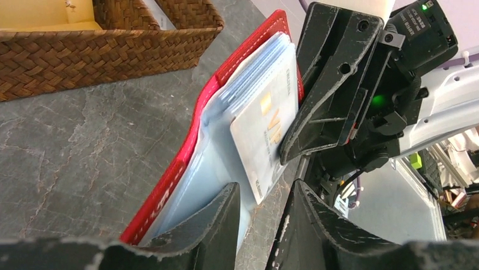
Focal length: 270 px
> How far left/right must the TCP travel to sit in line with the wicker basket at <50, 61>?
Roughly 17.3 cm to the left.
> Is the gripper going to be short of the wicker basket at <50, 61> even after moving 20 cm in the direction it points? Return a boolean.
false
